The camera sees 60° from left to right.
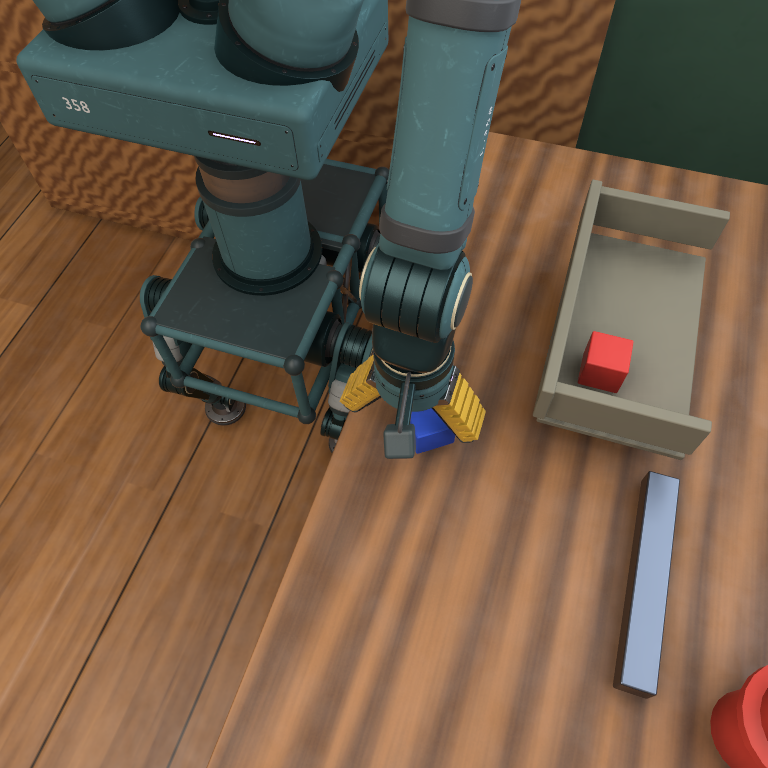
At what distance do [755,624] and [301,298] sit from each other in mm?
817

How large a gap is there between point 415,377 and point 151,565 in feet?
3.567

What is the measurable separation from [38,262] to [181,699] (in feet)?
4.116

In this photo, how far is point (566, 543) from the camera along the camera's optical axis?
637mm

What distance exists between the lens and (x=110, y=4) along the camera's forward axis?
773 mm

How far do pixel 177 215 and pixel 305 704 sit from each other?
5.035 ft

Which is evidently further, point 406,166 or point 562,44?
point 562,44

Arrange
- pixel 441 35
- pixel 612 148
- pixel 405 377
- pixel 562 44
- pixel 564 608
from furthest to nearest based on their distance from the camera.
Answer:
pixel 612 148, pixel 562 44, pixel 564 608, pixel 405 377, pixel 441 35

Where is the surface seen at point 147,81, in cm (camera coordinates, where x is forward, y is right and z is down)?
(76.8, -27.1, -34.7)

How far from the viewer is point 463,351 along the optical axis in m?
0.752

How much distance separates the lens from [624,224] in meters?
0.745

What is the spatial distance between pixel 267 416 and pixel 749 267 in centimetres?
109.6

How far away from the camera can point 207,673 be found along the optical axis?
1.310m

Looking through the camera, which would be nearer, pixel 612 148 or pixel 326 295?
pixel 326 295

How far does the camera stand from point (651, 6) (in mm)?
1584

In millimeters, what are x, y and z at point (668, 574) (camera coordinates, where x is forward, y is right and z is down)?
(595, 253, 169)

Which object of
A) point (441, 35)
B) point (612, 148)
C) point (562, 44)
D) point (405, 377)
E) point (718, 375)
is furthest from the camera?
point (612, 148)

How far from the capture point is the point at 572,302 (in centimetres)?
64.1

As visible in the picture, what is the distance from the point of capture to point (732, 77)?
5.447 feet

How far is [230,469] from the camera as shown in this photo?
5.034 feet

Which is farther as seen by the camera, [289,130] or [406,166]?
[289,130]

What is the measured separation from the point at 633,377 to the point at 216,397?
3.405 feet

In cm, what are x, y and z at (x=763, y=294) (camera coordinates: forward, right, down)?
(78.4, 44.5, -10.5)
